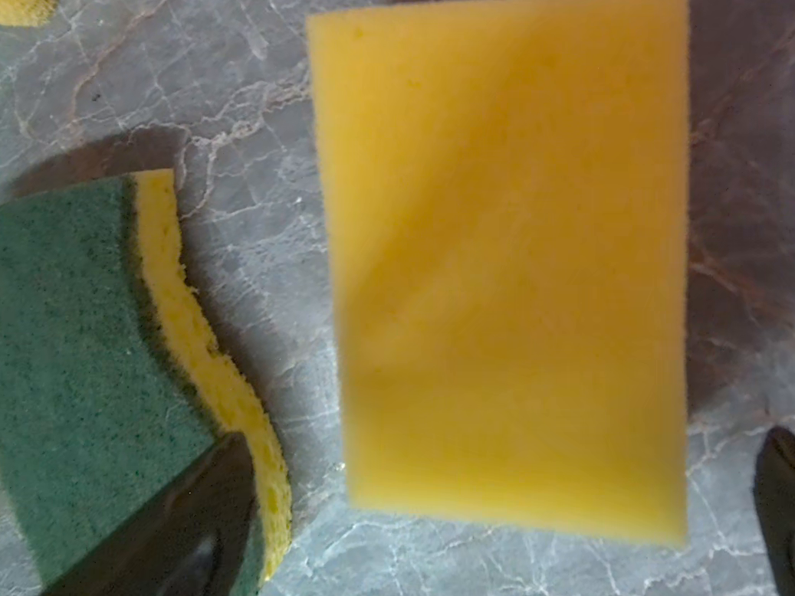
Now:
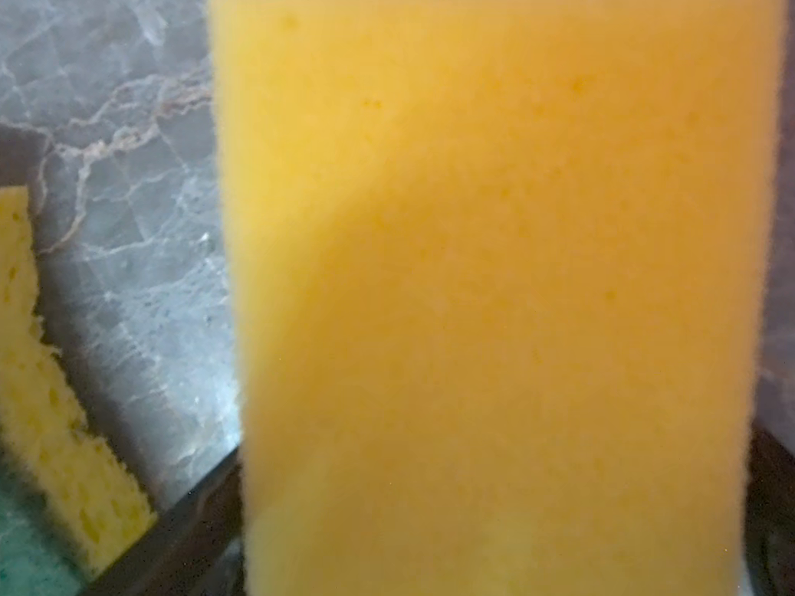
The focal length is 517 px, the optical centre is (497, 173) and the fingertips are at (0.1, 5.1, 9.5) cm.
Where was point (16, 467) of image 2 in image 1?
[176, 366]
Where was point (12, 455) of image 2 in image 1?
[173, 357]
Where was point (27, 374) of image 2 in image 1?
[178, 305]
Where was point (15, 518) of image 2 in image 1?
[179, 398]
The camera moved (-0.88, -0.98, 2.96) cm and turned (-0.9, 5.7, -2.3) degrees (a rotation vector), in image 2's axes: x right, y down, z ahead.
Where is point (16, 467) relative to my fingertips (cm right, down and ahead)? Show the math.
Same point in image 1: (176, 366)
Lens distortion: small
With the camera's turn undone = (176, 366) rotated by (0.9, -5.7, 2.3) degrees = (94, 355)
Shift in y = 355 - 467 = -112 px
Pixels from centre = 355 - 173 = 182 px
Depth = (focal length * move down - pixels from centre * move ahead) / shift = (517 * (-0.98) - 182 * 2.96) / (-112) = (-506.66 - 538.72) / (-112) = -1045.38 / (-112) = 9.3 cm
Right of the camera ≈ -8.6 cm
Down from the camera ≈ 5.0 cm
From the fingertips = (right, down, depth) - fingertips = (-8.6, 5.0, 9.3) - (0.1, 5.1, 9.5) = (-8.7, -0.1, -0.2) cm
Between the fingers? no
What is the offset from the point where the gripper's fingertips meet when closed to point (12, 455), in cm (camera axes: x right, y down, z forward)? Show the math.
Same point in image 1: (173, 357)
Lens distortion: small
With the camera's turn undone = (173, 357) rotated by (0.9, -5.7, 2.3) degrees = (91, 346)
Shift in y = 346 - 455 = -109 px
Pixels from centre = 346 - 173 = 173 px
Depth = (focal length * move down - pixels from centre * move ahead) / shift = (517 * (-0.98) - 173 * 2.96) / (-109) = (-506.66 - 512.08) / (-109) = -1018.74 / (-109) = 9.3 cm
Right of the camera ≈ -8.7 cm
Down from the camera ≈ 4.8 cm
From the fingertips = (right, down, depth) - fingertips = (-8.7, 4.8, 9.3) - (0.1, 5.1, 9.5) = (-8.8, -0.3, -0.2) cm
Between the fingers? no
